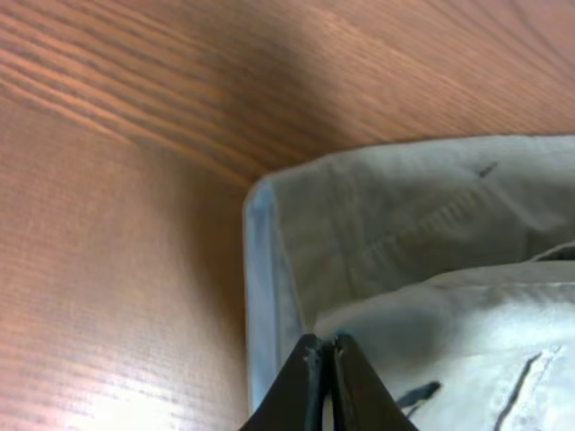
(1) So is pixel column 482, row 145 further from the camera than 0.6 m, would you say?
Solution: no
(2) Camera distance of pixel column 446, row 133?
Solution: 28.6 cm
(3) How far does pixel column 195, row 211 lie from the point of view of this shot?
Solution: 23.6 cm
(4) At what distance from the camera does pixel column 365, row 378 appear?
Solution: 6.7 cm
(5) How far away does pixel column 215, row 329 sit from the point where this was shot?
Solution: 22.9 cm
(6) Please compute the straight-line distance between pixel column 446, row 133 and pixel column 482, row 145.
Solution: 3.2 cm
